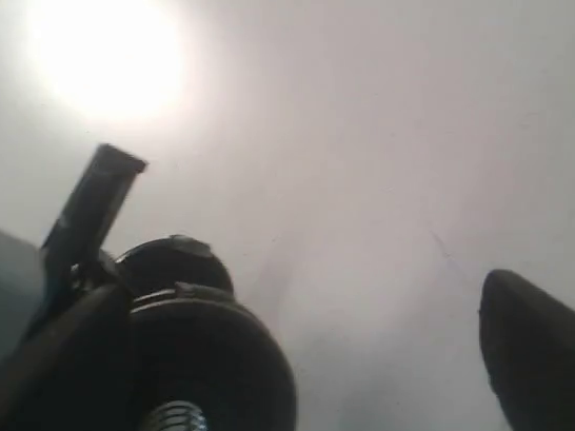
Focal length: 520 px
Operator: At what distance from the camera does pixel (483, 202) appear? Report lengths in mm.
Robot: about 307 millimeters
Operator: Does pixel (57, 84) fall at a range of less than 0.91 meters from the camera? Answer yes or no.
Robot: yes
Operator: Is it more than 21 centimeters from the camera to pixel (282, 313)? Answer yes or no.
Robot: yes
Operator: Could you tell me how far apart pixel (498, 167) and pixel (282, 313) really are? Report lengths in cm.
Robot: about 16.8 centimeters
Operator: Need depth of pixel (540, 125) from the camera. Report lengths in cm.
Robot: about 30.1 centimeters
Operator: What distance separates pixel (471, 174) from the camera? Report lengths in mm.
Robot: about 314 millimeters
